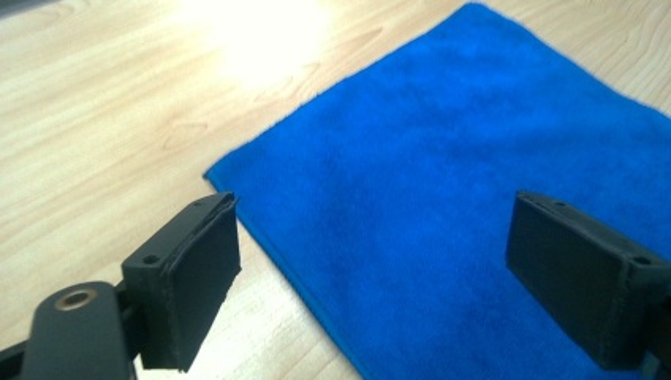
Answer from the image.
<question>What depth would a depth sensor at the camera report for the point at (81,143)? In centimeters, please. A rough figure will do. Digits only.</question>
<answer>22</answer>
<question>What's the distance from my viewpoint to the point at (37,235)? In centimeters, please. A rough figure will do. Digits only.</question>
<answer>19</answer>
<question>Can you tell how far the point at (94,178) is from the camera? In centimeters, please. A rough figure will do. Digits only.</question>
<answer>21</answer>
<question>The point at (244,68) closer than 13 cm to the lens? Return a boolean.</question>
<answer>False</answer>
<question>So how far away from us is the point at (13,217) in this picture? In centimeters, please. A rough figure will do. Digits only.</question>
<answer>19</answer>
